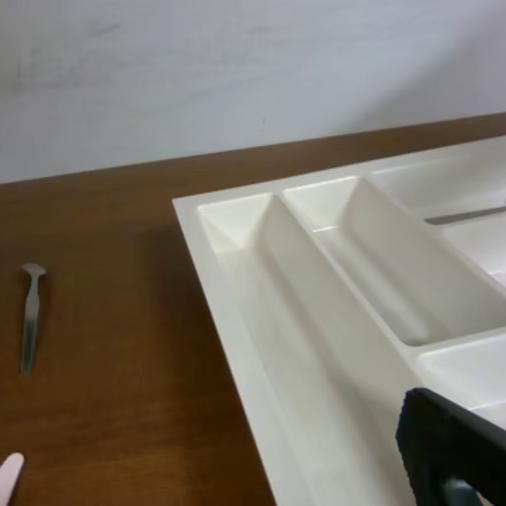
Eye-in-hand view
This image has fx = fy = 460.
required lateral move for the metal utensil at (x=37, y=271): Left.
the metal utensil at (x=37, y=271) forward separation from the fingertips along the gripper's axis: 303 millimeters.
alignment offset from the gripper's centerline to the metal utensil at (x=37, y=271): 140 millimeters to the left, then 130 millimeters down.
